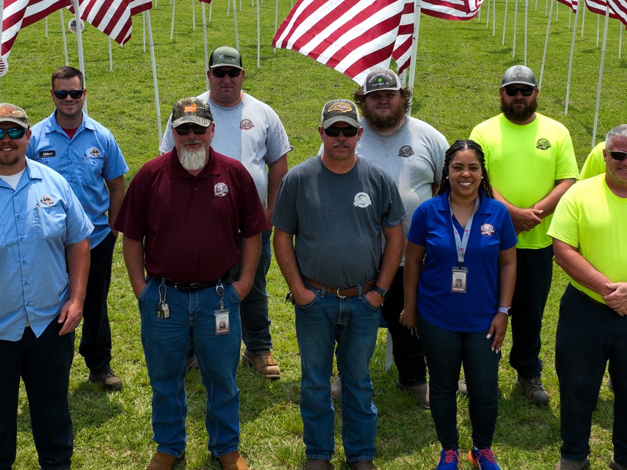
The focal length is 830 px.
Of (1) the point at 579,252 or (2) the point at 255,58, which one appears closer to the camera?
(1) the point at 579,252

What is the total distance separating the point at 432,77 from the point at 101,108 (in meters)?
9.50

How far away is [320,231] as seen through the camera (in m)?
5.11

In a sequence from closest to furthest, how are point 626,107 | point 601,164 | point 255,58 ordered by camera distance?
point 601,164
point 626,107
point 255,58

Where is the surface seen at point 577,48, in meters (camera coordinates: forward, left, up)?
(28.82, -9.26, 6.55)

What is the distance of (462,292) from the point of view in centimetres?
520

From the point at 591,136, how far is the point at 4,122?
14643mm

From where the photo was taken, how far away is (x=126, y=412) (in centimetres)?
646

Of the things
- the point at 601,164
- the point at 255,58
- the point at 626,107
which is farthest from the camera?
the point at 255,58

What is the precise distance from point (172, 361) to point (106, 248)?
144 centimetres

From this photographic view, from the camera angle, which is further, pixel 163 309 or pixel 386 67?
pixel 386 67

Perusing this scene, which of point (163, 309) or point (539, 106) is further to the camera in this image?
point (539, 106)

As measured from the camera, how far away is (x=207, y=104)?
5.27m

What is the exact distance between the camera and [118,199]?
20.8 ft

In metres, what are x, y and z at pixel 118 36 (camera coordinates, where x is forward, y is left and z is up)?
(12.23, 2.91, 2.97)

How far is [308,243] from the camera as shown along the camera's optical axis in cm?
515

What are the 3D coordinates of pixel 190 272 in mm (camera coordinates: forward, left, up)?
(5078, 756, -229)

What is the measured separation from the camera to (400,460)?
5871mm

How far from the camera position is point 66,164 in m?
6.12

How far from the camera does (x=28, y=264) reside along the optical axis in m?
4.77

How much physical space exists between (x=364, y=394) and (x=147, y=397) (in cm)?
210

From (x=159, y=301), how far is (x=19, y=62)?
1947 cm

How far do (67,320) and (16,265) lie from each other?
0.49 metres
